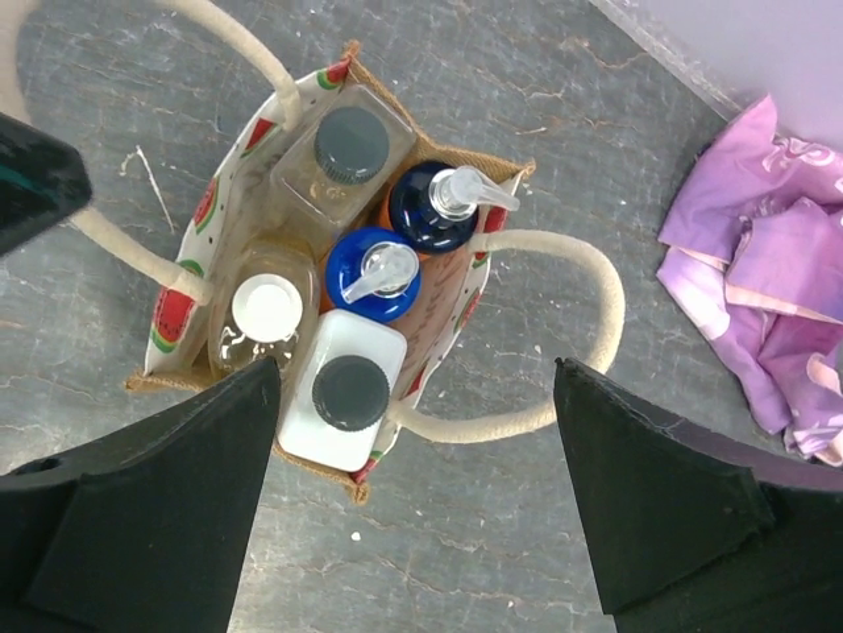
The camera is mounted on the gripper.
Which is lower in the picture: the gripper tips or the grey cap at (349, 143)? The gripper tips.
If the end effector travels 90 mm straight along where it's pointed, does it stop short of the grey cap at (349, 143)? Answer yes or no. Yes.
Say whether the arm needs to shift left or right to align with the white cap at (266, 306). left
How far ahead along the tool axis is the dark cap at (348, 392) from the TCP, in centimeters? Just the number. 4.2
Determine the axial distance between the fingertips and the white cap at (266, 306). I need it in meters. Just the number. 0.062
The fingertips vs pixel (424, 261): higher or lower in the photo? Lower.
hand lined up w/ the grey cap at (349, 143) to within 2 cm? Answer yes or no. No.
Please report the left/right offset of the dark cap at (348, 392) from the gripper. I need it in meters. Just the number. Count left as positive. +0.032
